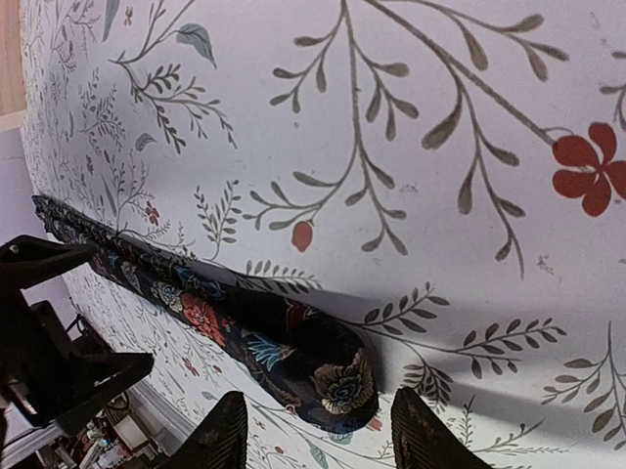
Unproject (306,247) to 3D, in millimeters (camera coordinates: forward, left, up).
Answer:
(102, 2, -5)

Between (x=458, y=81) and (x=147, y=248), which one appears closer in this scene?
(x=458, y=81)

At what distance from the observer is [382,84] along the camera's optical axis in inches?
2.71

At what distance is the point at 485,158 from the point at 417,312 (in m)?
0.045

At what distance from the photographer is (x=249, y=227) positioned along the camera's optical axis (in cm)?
11.5

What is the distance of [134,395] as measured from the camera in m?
0.515

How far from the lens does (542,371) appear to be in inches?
2.68

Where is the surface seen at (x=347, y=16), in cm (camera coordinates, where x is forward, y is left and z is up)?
(6.6, -0.8, 5.0)

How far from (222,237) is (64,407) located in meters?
0.154

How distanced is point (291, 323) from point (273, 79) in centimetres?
7.6

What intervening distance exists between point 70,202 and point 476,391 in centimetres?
38.4

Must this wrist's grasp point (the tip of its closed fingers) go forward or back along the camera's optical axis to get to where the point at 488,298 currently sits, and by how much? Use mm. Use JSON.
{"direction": "back", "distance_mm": 21}

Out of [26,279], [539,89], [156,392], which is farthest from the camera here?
[156,392]

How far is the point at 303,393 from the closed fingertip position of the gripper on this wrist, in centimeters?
0.6

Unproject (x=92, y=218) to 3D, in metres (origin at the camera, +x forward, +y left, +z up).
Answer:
(0.248, 0.194, 0.012)

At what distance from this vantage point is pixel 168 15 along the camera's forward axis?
10.2cm

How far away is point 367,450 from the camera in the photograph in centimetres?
12.8

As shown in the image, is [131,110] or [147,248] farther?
[147,248]

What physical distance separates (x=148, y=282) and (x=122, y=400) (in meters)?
0.896

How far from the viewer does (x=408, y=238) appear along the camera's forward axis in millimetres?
80

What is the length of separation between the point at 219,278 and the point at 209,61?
0.294 feet

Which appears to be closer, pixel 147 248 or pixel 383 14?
pixel 383 14

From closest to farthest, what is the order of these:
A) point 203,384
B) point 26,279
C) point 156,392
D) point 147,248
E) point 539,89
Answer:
1. point 539,89
2. point 26,279
3. point 147,248
4. point 203,384
5. point 156,392

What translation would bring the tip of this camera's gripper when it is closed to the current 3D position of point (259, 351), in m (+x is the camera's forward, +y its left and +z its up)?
(0.009, 0.019, 0.014)

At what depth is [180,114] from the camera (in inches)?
4.61

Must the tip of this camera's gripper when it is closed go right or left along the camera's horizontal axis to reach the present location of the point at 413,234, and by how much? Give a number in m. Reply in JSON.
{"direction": "right", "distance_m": 0.023}

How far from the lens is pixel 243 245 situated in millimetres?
122
